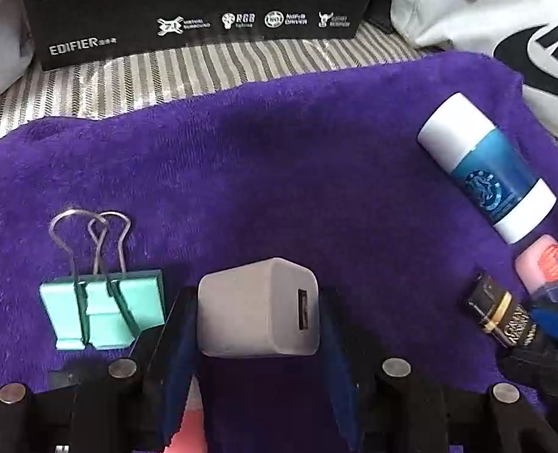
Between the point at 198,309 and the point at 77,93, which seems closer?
the point at 198,309

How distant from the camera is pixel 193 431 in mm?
105

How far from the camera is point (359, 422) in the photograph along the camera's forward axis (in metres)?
0.069

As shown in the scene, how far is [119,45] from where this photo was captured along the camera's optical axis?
0.600ft

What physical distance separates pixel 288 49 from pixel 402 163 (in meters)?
0.106

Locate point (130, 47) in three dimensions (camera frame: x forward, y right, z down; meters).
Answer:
(0.187, -0.085, -0.103)

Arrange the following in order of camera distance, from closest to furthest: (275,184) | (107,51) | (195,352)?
1. (195,352)
2. (275,184)
3. (107,51)

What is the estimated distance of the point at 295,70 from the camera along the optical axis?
210mm

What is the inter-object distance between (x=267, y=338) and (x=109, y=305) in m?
0.054

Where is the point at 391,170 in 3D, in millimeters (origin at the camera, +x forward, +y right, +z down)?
(178, 56, -27)

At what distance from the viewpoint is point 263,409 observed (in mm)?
121

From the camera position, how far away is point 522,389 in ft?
0.450

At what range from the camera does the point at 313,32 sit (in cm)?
22.2

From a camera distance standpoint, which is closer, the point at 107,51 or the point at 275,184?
the point at 275,184

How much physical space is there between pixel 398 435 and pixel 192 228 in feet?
0.361

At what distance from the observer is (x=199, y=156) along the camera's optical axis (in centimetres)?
14.7

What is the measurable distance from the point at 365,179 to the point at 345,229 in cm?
3.0
